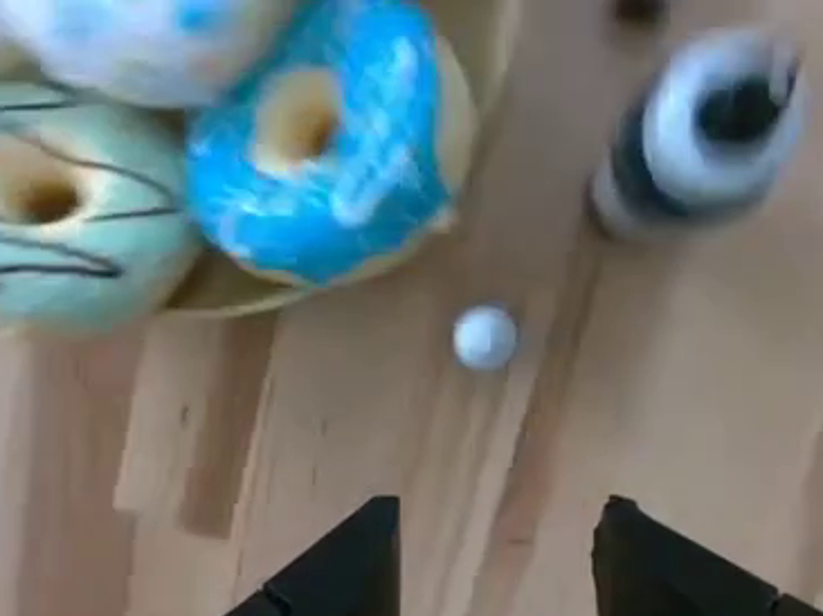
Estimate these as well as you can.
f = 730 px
- From the viewpoint of the camera, is the small bottle near (700, 140) to the right or left of the donuts near (167, 136)?
A) left B) right
- B
- How does the donuts near (167, 136) compare with the small bottle near (700, 140) in distance from the camera? Choose closer or farther.
A) closer B) farther
- B
